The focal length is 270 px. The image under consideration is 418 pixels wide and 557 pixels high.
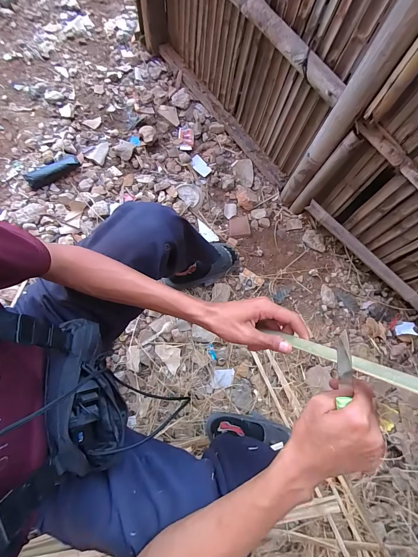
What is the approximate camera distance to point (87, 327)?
0.47 m

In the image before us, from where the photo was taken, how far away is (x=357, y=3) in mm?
691

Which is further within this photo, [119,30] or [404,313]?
[119,30]

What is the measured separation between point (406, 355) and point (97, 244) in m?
1.16

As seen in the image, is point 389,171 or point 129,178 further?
point 129,178

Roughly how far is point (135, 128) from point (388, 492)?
5.530 ft

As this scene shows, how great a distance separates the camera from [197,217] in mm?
1141

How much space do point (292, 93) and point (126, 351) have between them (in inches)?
42.35

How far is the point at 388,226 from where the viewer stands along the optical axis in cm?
95.3

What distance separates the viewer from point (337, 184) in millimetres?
982

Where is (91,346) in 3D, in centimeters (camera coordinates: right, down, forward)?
(-19.8, 11.6, 46.3)

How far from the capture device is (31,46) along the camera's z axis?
1.41 metres

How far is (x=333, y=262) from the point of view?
3.783 feet

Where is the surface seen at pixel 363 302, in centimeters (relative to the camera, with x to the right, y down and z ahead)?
(62.1, 9.9, 110.2)

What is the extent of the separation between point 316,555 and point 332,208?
115.3 cm

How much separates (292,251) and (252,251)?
0.579 feet

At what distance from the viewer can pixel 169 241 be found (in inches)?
19.30

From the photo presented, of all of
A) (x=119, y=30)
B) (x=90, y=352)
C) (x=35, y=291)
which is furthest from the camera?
(x=119, y=30)

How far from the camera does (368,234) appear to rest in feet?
3.36

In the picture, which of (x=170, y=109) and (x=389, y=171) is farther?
(x=170, y=109)

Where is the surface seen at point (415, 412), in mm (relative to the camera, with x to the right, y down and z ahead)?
(730, 473, 968)

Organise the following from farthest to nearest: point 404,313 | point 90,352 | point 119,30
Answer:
point 119,30
point 404,313
point 90,352

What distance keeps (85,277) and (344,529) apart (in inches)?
41.60
